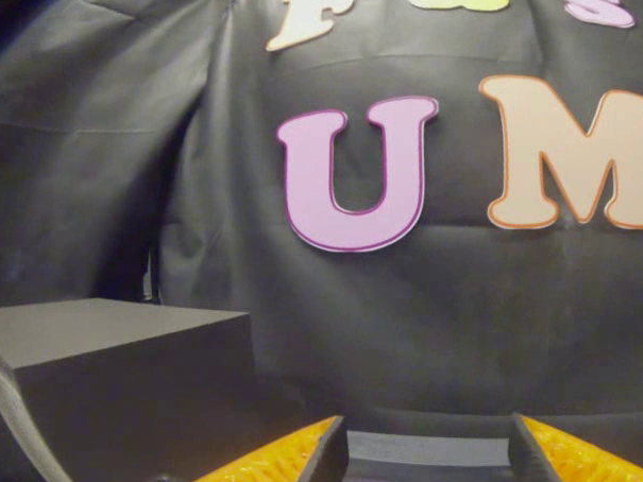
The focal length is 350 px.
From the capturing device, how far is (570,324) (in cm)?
41.8

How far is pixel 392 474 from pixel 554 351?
0.334 metres

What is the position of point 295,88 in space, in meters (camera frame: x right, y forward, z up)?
(-0.077, 0.652, 0.353)

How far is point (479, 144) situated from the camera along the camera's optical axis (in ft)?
1.568

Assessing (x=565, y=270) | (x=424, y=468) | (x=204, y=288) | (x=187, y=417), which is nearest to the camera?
(x=187, y=417)

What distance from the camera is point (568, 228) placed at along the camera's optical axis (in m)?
0.426

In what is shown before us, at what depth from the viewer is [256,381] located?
41.0cm

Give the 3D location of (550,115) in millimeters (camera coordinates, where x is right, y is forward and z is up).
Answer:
(325, 422, 241)

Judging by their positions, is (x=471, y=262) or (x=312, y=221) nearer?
(x=471, y=262)

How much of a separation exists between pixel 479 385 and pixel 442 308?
165 millimetres

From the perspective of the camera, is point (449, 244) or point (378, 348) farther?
point (378, 348)

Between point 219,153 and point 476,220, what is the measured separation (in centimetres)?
54.5

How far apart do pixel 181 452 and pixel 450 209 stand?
50.5cm

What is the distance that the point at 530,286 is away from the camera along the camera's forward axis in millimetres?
450

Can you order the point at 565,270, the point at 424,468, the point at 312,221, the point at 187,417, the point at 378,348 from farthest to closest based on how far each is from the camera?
1. the point at 312,221
2. the point at 378,348
3. the point at 565,270
4. the point at 424,468
5. the point at 187,417

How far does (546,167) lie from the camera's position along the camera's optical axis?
0.425 meters

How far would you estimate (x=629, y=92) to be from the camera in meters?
0.382

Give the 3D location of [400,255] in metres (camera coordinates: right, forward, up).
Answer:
(0.125, 0.547, -0.026)

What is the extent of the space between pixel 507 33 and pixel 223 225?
2.319ft

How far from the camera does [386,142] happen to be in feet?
1.774

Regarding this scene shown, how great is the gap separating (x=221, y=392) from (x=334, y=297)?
311mm

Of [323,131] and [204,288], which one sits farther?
[204,288]

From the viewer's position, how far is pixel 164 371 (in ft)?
0.890
